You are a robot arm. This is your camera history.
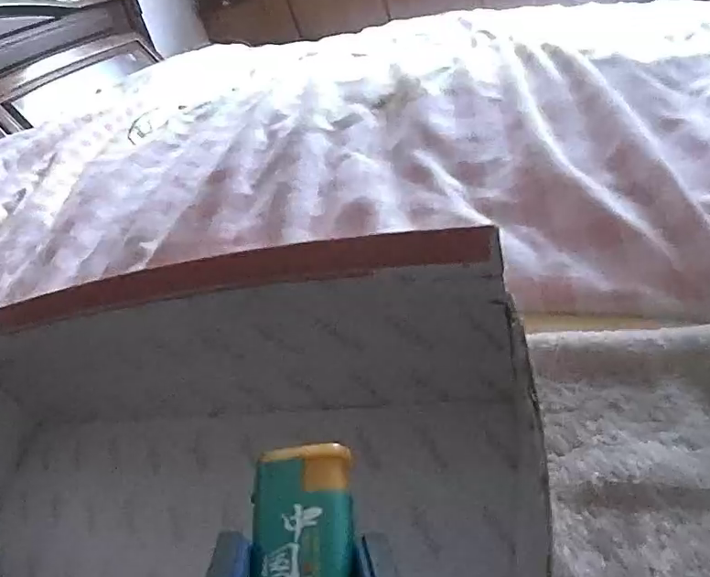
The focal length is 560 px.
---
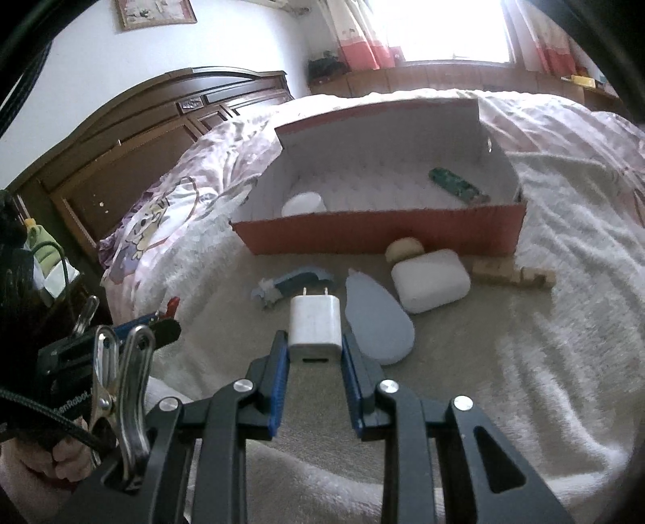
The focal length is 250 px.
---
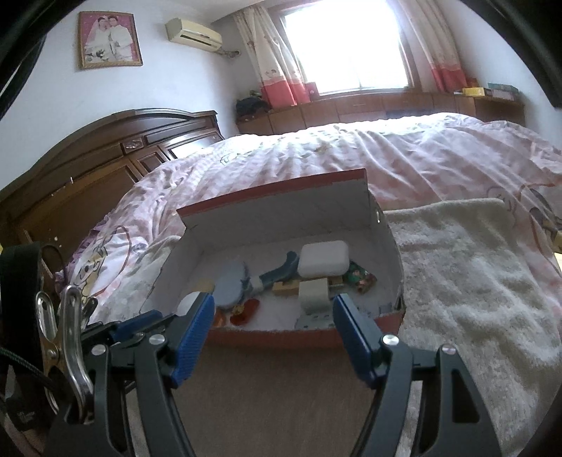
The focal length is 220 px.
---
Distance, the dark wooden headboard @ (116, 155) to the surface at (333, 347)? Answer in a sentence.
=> The direct distance between the dark wooden headboard @ (116, 155) and the surface at (333, 347) works out to 53.2 inches.
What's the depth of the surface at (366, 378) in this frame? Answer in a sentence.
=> From the viewpoint of this photo, the surface at (366, 378) is 2.4 inches away.
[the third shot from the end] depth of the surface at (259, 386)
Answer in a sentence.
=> Seen from the camera, the surface at (259, 386) lies at a depth of 9.1 inches.
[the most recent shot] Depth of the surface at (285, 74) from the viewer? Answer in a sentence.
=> Judging by eye, the surface at (285, 74) is 78.1 inches from the camera.
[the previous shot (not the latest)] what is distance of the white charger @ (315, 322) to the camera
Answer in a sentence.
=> The white charger @ (315, 322) lies at roughly 4.4 inches from the camera.
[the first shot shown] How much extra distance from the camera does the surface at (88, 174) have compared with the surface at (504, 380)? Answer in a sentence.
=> Along the depth axis, the surface at (88, 174) lies beyond the surface at (504, 380) by 19.1 inches.
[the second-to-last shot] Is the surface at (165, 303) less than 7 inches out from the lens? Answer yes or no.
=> No
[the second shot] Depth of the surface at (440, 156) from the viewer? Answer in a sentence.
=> The distance between the lens and the surface at (440, 156) is 10.1 inches.
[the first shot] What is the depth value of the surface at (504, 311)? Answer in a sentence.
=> Seen from the camera, the surface at (504, 311) lies at a depth of 7.1 inches.
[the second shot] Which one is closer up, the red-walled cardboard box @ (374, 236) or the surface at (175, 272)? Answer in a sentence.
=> In the depth comparison of the red-walled cardboard box @ (374, 236) and the surface at (175, 272), the closer one is the red-walled cardboard box @ (374, 236).
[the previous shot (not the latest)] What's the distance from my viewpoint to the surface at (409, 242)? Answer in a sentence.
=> Relative to the camera, the surface at (409, 242) sits at a depth of 6.7 inches.
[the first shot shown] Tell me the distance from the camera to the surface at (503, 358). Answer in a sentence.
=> The range from the camera to the surface at (503, 358) is 7.7 inches.
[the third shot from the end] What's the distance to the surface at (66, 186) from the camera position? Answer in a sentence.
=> The surface at (66, 186) has a depth from the camera of 26.9 inches.
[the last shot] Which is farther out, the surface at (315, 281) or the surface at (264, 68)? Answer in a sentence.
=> Ranking the surface at (315, 281) and the surface at (264, 68) by depth, the farther comes out as the surface at (264, 68).
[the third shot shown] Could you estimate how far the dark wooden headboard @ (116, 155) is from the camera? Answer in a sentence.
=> The camera is separated from the dark wooden headboard @ (116, 155) by 36.5 inches.
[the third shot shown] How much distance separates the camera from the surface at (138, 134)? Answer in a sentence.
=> The depth of the surface at (138, 134) is 41.6 inches.
